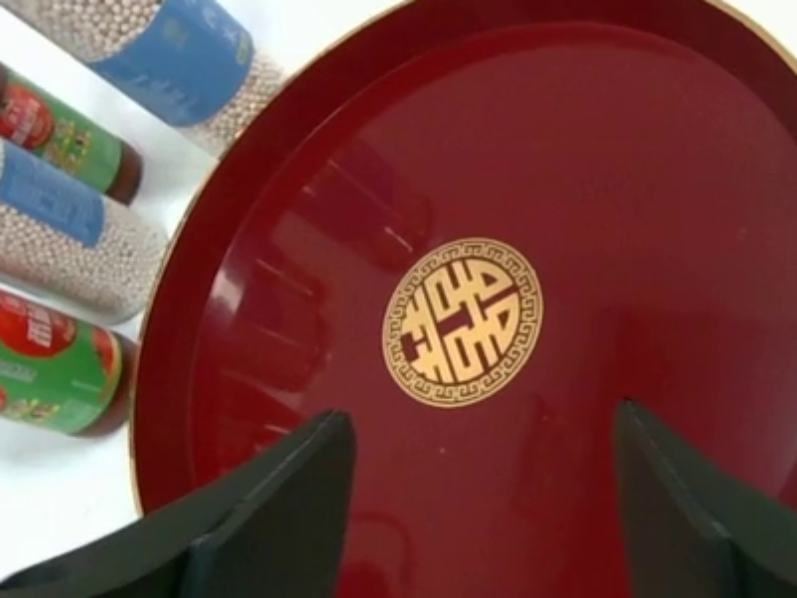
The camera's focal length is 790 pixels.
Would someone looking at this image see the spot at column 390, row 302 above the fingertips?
yep
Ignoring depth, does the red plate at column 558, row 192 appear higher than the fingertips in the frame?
yep
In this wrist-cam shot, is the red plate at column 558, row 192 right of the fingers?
yep
